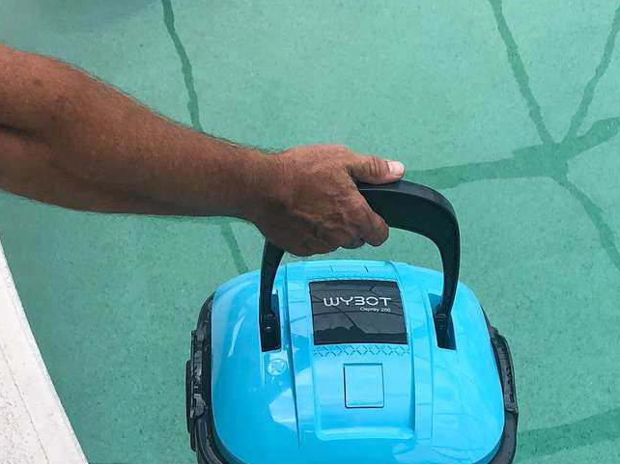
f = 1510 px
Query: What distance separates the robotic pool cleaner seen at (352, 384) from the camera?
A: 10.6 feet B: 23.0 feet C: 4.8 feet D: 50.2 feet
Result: C
